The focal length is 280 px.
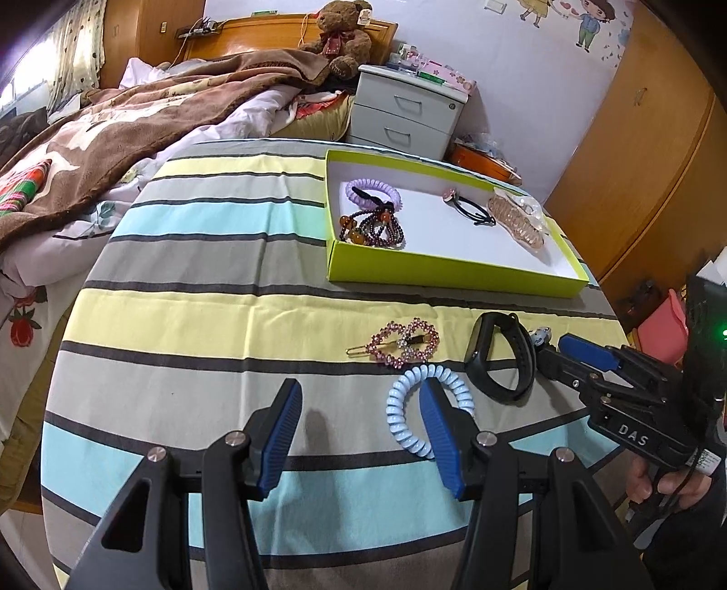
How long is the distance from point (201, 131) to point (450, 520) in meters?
0.668

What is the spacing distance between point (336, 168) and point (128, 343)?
0.240 metres

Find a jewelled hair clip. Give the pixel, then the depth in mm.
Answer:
[405,341], 162 mm

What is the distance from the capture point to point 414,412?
14.6cm

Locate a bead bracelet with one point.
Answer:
(373,229)

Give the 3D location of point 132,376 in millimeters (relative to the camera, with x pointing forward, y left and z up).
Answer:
(117, 128, -36)

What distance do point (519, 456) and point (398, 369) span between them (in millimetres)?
94

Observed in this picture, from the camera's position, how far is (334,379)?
0.484 ft

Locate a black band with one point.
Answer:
[500,363]

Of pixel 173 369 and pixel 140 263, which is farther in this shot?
pixel 140 263

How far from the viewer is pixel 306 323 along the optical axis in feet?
0.536

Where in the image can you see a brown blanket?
[136,132]

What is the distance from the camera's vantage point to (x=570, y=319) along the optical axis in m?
0.229

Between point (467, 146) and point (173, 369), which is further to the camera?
point (467, 146)

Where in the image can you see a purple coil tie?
(373, 191)

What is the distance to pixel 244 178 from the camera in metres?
0.241

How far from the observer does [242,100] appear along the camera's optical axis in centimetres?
51.4

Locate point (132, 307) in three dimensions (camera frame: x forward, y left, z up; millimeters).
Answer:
(139, 149, 3)

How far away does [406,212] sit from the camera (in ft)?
0.831

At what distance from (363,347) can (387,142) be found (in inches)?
39.97

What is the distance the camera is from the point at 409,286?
200 mm

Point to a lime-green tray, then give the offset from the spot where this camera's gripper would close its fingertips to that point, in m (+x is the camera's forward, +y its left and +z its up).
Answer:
[450, 268], offset (0.054, -0.063, 0.065)
